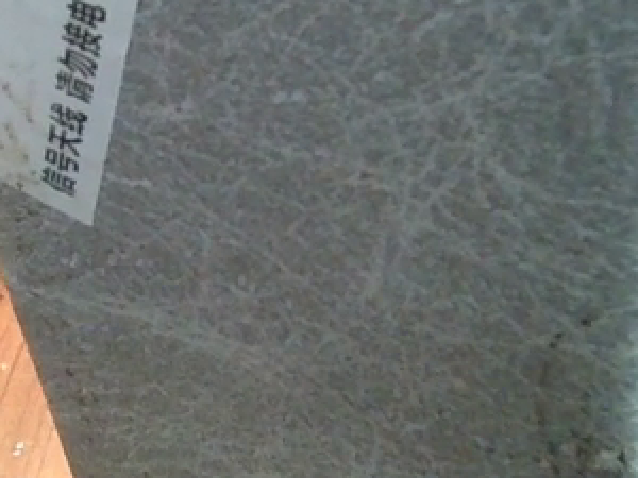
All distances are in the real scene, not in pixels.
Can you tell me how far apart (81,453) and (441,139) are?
0.206 feet

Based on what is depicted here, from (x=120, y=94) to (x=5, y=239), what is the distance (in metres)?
0.024

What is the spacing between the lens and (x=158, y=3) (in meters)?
0.064

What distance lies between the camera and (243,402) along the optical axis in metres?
0.089

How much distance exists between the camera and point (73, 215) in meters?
0.080

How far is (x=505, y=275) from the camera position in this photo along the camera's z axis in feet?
0.236

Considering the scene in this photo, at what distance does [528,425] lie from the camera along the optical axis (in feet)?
0.266

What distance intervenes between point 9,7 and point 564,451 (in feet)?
0.211

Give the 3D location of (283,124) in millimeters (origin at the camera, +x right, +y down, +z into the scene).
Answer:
(-3, -9, 68)

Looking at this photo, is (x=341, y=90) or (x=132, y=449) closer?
(x=341, y=90)

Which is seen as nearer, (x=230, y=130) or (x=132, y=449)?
(x=230, y=130)

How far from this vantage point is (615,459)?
81 mm

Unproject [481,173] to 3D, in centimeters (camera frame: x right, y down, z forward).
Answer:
(1.2, -0.5, 6.7)

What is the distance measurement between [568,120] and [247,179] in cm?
2.6

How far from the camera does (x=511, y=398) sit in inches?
3.14

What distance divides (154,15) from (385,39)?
0.74 inches

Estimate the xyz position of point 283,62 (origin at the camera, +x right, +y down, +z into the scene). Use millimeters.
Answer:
(-3, -14, 65)

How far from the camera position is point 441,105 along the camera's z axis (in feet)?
0.211

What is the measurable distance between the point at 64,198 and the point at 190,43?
23 mm

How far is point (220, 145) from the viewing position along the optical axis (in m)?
0.071
